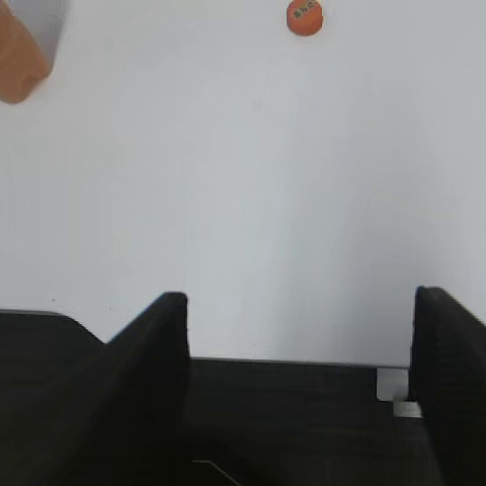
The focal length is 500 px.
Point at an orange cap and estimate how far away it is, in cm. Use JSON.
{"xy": [302, 14], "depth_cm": 38.4}
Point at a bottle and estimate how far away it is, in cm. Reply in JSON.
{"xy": [14, 63], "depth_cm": 33.7}
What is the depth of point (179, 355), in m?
0.111
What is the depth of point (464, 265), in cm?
33.8
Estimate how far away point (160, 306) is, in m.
0.108
